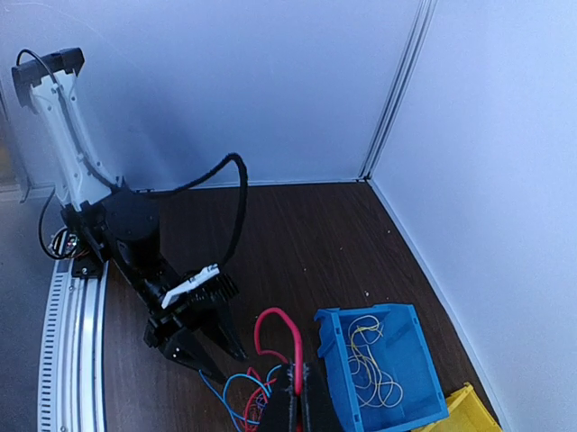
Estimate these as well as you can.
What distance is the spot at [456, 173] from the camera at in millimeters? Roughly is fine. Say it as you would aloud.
Six hundred eleven millimetres.
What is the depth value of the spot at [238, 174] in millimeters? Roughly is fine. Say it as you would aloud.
Eight hundred seven millimetres.
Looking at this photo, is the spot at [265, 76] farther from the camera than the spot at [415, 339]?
Yes.
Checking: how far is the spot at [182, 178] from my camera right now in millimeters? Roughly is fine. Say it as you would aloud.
Seven hundred eighty-nine millimetres.
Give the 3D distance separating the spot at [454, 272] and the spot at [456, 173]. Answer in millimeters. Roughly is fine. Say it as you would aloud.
Two hundred twenty-six millimetres.
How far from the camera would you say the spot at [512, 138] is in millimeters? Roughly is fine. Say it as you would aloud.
Four hundred sixty-one millimetres.
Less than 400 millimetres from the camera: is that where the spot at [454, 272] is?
No.
